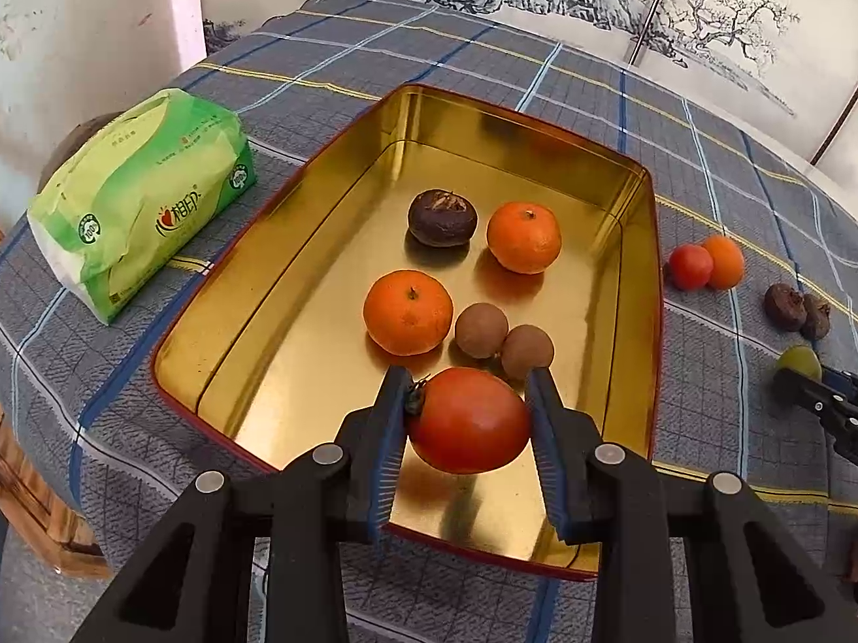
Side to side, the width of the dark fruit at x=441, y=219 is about 1.5 inches.
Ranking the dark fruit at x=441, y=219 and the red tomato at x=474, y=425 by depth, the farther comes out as the dark fruit.
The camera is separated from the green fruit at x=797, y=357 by 7.6 inches.
